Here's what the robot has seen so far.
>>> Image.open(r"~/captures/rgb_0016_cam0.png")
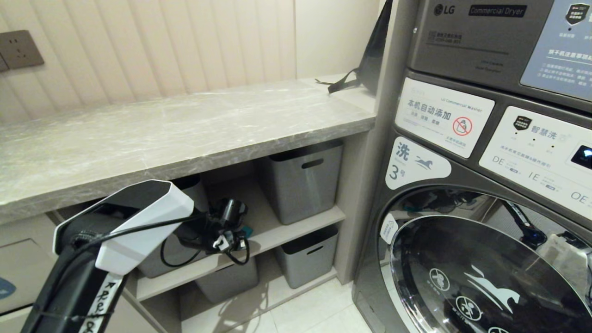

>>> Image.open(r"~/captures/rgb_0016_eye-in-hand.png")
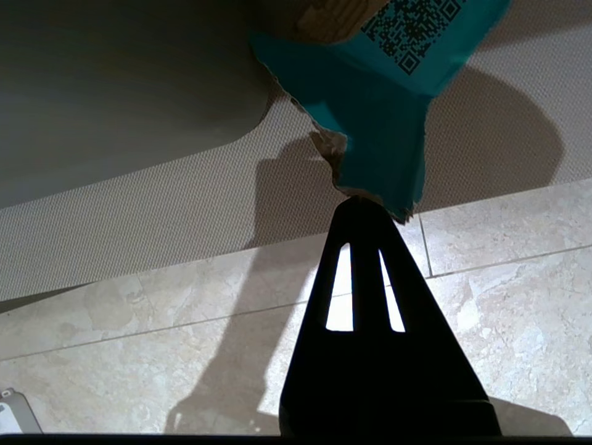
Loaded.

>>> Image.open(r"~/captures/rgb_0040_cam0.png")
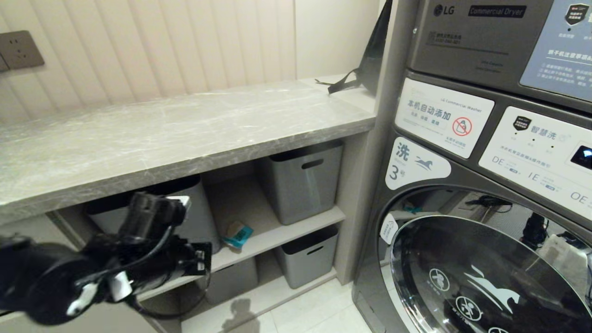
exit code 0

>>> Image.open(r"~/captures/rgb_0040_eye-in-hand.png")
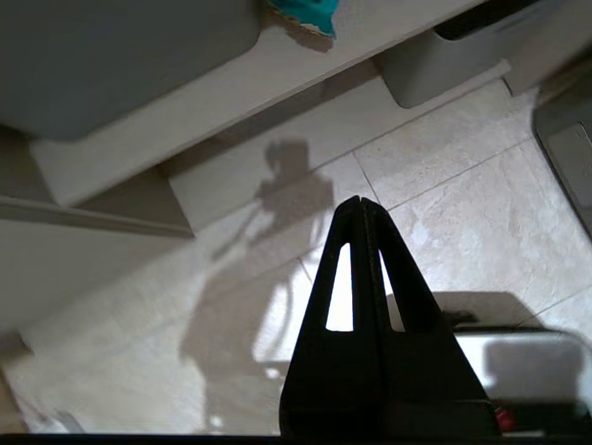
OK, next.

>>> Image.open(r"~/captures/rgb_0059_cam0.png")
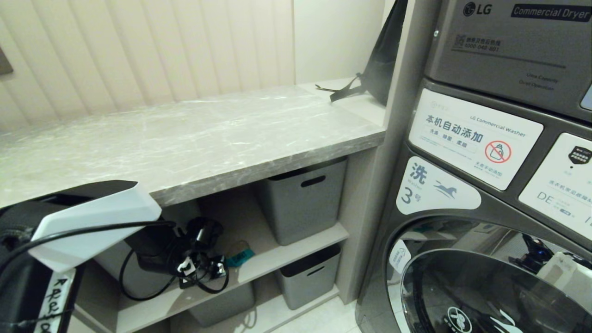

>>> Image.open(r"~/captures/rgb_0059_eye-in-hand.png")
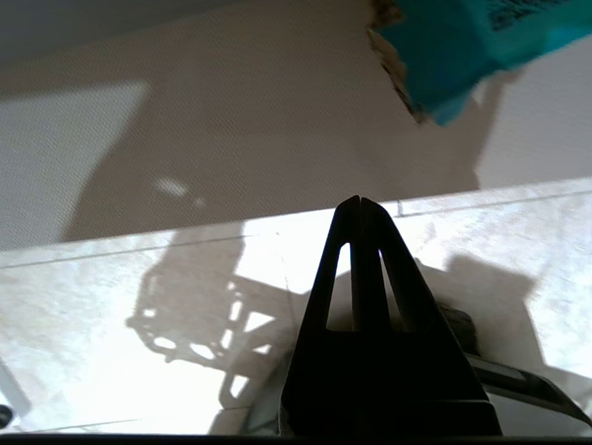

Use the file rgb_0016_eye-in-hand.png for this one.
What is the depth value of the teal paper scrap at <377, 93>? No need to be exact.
The distance from the camera to the teal paper scrap at <377, 93> is 17 centimetres.
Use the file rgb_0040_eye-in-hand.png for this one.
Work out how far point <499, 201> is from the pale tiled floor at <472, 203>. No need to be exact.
Between point <499, 201> and the pale tiled floor at <472, 203>, the distance is 6 centimetres.
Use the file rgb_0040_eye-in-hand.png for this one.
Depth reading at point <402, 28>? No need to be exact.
Seen from the camera, point <402, 28> lies at a depth of 41 centimetres.
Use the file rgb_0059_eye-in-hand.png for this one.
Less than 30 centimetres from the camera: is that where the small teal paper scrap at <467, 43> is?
Yep
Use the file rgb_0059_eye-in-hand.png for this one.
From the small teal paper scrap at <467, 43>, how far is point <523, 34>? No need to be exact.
Going straight from the small teal paper scrap at <467, 43> to point <523, 34> covers 3 centimetres.
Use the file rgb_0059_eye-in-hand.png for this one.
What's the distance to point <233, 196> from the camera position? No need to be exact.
Point <233, 196> lies at roughly 20 centimetres from the camera.
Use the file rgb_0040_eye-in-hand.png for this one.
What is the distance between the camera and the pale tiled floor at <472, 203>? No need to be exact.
From the lens, the pale tiled floor at <472, 203> is about 82 centimetres away.
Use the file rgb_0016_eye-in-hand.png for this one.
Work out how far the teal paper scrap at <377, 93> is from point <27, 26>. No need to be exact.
The distance separating the teal paper scrap at <377, 93> and point <27, 26> is roughly 12 centimetres.
